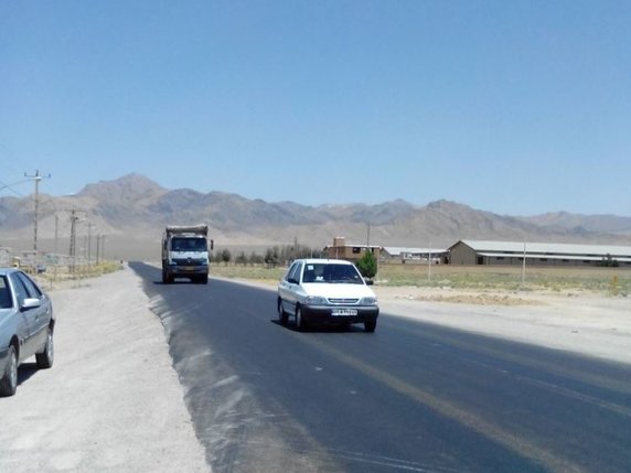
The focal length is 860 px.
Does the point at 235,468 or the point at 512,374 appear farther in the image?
the point at 512,374

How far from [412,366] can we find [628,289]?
56.4 m

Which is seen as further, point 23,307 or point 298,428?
point 23,307

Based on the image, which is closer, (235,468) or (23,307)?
(235,468)

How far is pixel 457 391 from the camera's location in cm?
1220

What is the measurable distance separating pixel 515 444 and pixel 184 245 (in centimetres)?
4788

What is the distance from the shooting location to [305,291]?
21785mm

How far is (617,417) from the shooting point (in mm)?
10439

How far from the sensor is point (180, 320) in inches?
1007

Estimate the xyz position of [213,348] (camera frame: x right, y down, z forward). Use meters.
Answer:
(-2.09, 2.30, 17.66)

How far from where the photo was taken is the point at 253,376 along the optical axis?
1358 cm

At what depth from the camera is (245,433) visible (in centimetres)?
923

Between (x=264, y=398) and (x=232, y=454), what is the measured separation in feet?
10.3

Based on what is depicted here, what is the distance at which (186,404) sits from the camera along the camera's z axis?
11.3 metres

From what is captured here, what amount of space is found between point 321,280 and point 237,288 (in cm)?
3042

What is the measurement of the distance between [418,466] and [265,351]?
966cm

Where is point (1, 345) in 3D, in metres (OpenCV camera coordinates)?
(-4.01, 1.39, 11.05)

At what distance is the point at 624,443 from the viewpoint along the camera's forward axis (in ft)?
29.2

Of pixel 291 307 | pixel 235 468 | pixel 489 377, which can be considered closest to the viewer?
pixel 235 468

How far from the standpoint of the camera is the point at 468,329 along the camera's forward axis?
2522cm

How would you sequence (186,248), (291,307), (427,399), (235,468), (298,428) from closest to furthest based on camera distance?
(235,468), (298,428), (427,399), (291,307), (186,248)

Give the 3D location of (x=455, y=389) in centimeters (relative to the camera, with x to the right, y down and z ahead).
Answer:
(201, 221, 1240)

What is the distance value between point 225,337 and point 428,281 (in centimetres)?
5961
